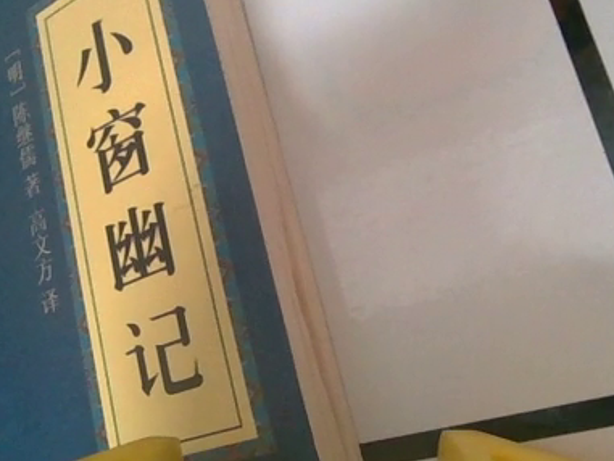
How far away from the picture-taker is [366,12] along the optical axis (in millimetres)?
111

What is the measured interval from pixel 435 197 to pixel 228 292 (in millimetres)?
36

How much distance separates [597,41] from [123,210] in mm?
82

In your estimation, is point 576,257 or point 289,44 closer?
point 576,257

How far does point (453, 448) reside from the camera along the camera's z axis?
0.275 ft

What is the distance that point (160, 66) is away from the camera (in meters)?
0.115

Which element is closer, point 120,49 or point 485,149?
point 485,149

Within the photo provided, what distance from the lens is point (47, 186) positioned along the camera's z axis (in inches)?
4.89

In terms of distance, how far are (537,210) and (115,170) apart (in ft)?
0.240

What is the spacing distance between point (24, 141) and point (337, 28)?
0.068m

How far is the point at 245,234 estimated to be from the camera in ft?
0.336

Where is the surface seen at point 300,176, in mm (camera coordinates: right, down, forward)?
(-1, -10, 113)

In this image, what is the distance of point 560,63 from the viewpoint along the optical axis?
96 mm

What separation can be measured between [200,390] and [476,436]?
0.043m

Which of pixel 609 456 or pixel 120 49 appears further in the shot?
pixel 120 49

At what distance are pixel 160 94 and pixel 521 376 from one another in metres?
0.076

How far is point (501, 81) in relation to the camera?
0.100 meters

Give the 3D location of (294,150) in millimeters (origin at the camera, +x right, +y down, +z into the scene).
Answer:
(-2, -14, 114)

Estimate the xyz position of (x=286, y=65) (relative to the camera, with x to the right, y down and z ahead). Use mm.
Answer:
(-4, -30, 117)

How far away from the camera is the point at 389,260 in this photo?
0.104m

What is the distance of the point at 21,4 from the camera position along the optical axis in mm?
135
